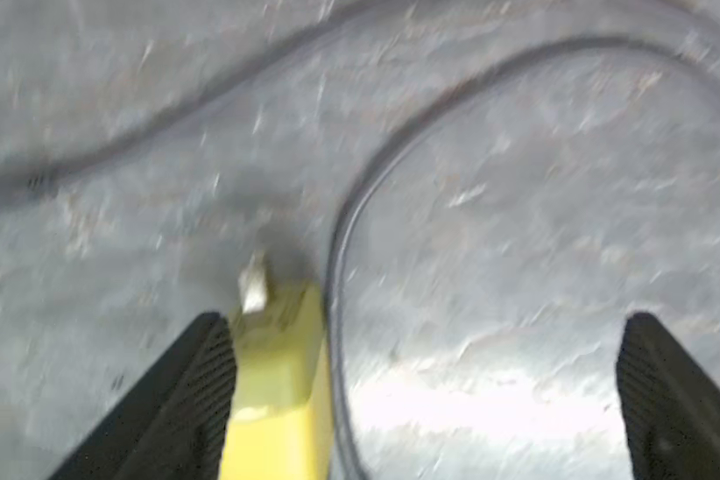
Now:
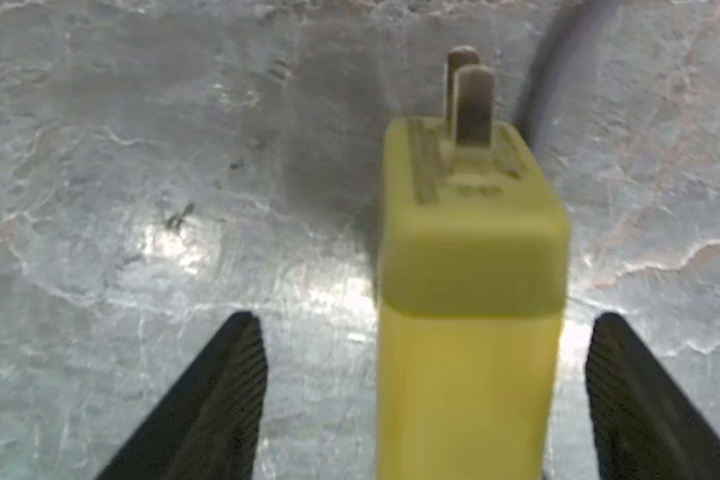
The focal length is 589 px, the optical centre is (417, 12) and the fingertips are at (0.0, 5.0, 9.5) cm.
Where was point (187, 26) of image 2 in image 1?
[110, 261]
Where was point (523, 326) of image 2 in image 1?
[287, 419]
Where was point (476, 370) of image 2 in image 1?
[271, 451]
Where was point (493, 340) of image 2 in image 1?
[278, 433]
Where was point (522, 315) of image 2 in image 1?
[285, 413]
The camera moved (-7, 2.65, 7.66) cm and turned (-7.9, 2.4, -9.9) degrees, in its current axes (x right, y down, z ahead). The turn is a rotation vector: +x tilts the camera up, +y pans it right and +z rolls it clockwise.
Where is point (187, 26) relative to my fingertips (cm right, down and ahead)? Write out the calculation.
Same point in image 1: (110, 261)
Lens distortion: small
Corrected for the turn = (110, 261) rotated by (7.9, -2.4, 9.9) degrees = (60, 119)
Parallax in x = 60 − 187 = -127 px
Pixels from centre = 60 − 417 = -357 px
Depth = (focal length × move right − pixels from centre × move ahead) / parallax = (589 × (-7) − (-357) × 7.66) / (-127) = (-4123 − (-2734.62)) / (-127) = -1388.38 / (-127) = 10.9 cm
Right of the camera = (x − centre x) × depth / focal length = (187 − 417) × 10.9 / 589 = -4.3 cm
Down from the camera = (y − centre y) × depth / focal length = (26 − 12) × 10.9 / 589 = 0.3 cm
From the fingertips = (right, down, depth) − fingertips = (-4.3, 0.3, 10.9) − (0.0, 5.0, 9.5) = (-4.3, -4.7, 1.4) cm
Is that point where the fingertips would close? no
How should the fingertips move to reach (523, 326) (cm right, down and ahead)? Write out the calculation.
Same point in image 1: (287, 419)
Lens distortion: small
Corrected for the turn = (287, 419) rotated by (7.9, -2.4, 9.9) degrees = (215, 285)
Parallax in x = 215 − 523 = -308 px
Pixels from centre = 215 − 417 = -202 px
Depth = (focal length × move right − pixels from centre × move ahead) / parallax = (589 × (-7) − (-202) × 7.66) / (-308) = (-4123 − (-1547.32)) / (-308) = -2575.68 / (-308) = 8.4 cm
Right of the camera ≈ 1.5 cm
Down from the camera ≈ 4.2 cm
From the fingertips = (right, down, depth) − fingertips = (1.5, 4.2, 8.4) − (0.0, 5.0, 9.5) = (1.5, -0.8, -1.1) cm
Is that point where the fingertips would close? maybe
